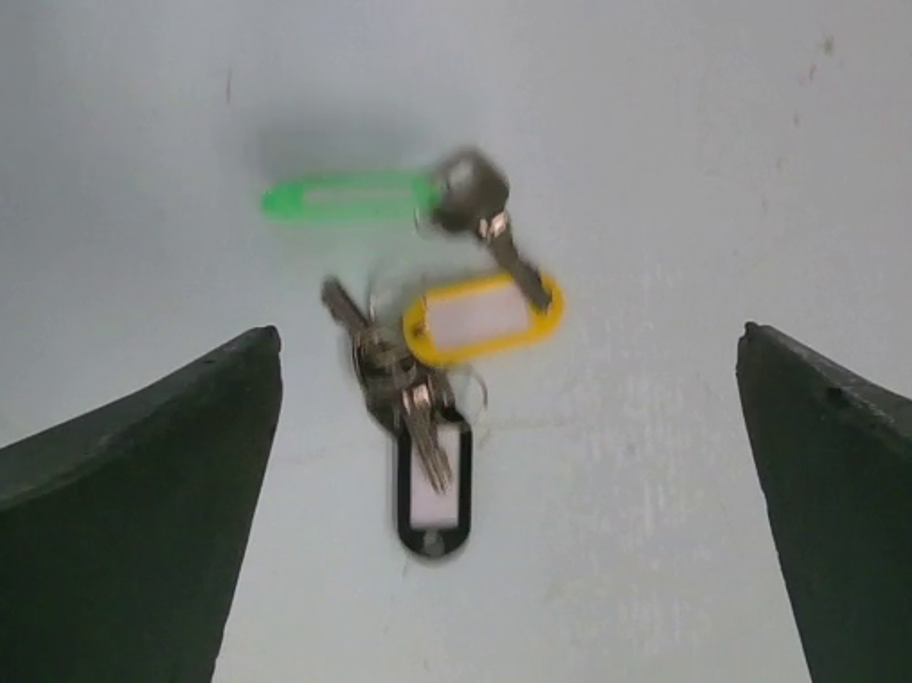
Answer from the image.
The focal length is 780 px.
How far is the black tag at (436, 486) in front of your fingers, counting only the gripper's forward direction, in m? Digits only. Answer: 0.014
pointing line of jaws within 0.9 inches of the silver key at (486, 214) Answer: no
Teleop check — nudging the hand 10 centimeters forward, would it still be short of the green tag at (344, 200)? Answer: no
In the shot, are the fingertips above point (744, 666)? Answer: yes
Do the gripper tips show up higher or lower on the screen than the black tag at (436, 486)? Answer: higher
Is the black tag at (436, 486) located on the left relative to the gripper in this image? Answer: yes
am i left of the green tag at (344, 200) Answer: no
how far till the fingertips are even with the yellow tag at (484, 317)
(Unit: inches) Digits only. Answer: 2.0
